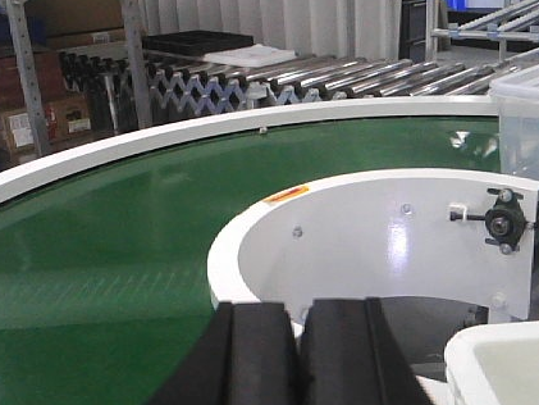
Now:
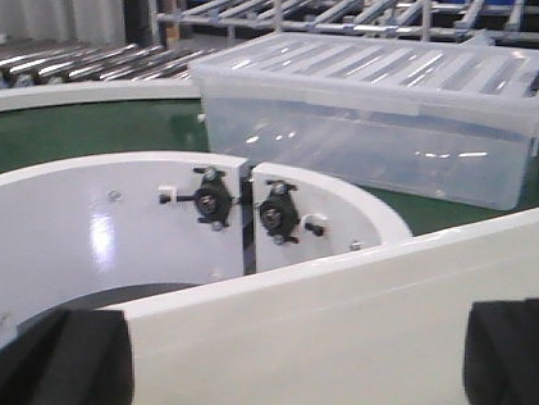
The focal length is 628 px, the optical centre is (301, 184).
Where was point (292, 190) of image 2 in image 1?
out of view
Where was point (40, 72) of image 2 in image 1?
[326, 86]
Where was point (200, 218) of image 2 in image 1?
[488, 239]
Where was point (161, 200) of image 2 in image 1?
[452, 217]
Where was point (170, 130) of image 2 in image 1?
[452, 147]
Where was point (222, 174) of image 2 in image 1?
[518, 197]
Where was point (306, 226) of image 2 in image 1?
out of view
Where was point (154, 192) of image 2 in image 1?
[444, 209]
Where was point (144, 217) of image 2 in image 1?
[432, 232]
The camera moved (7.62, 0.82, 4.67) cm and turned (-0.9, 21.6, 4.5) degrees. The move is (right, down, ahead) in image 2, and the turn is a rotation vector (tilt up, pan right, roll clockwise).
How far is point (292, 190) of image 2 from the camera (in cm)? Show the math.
Match in image 1: out of view, so can't triangulate
Depth by eye ≈ 94.8 cm
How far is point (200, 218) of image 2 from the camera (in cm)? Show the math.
Match in image 1: (488, 239)
Lens distortion: small
Corrected for the turn = (488, 239) rotated by (0.9, -21.6, -4.5) degrees = (249, 222)
Shift in x = 249 - 200 = 49 px
Pixels from centre = 249 - 301 = -52 px
Depth = (focal length * move right - pixels from centre * move ahead) / shift = (628 * 7.62 - (-52) * 4.67) / 49 = (4785.36 - (-242.84)) / 49 = 5028.2 / 49 = 102.6 cm
